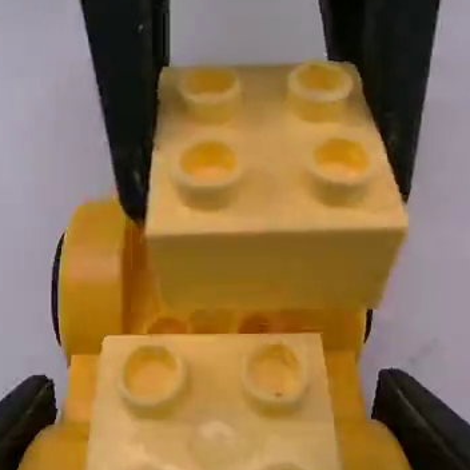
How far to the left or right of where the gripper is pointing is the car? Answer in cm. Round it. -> 2 centimeters left.
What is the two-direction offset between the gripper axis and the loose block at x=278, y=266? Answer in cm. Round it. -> Shift it 1 centimeter right and 4 centimeters up.
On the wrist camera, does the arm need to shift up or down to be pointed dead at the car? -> Up, as the camera sees it.
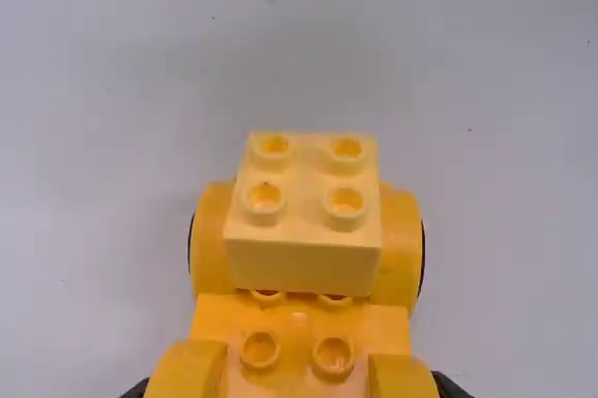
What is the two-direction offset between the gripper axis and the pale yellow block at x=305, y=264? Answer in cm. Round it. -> Shift it 0 centimeters right and 3 centimeters up.
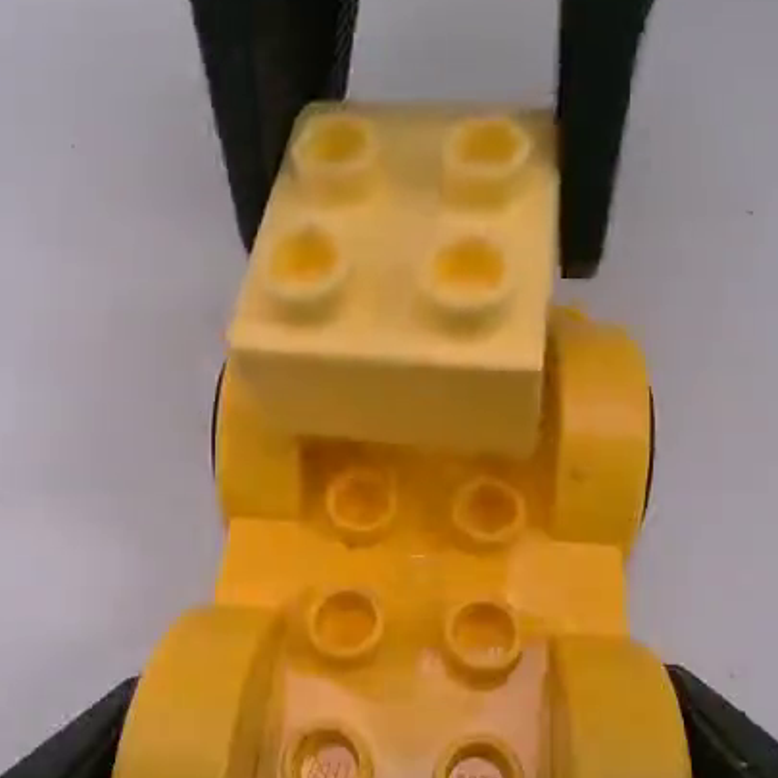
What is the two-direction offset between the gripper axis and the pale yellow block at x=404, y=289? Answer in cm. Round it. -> Shift it 0 centimeters left and 5 centimeters up.
